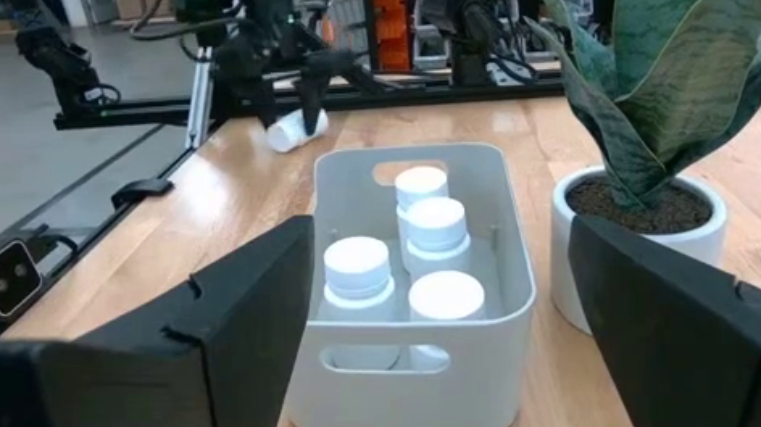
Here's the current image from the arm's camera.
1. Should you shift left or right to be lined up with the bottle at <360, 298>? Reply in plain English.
To center on the bottle at <360, 298>, the arm must translate left.
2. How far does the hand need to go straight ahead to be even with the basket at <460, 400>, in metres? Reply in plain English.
Measured along the approach axis, the fingertips are short of the basket at <460, 400> by 0.086 m.
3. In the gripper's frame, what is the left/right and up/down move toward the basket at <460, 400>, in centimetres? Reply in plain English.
To line the gripper up with the basket at <460, 400> in its own frame, it should move 2.2 cm right and 13.7 cm down.
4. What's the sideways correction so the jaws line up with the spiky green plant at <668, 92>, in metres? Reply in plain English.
The sideways correction needed to align the end effector with the spiky green plant at <668, 92> is 0.115 m right.
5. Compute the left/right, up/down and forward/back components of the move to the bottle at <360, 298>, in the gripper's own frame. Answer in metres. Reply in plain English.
The TCP reaches the bottle at <360, 298> after a tool-frame translation of 0.026 m left, 0.115 m down and 0.132 m forward.
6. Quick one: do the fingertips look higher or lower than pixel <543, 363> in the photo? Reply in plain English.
In the photo, the fingertips appear higher than pixel <543, 363>.
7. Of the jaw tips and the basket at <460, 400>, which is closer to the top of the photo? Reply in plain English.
The jaw tips are closer to the top edge than the basket at <460, 400>.
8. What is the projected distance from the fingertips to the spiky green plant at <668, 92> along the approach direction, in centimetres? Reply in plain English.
Projected onto the approach axis, the distance from the fingertips to the spiky green plant at <668, 92> comes to 13.2 cm.
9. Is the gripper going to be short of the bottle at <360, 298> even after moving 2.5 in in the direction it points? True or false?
True.
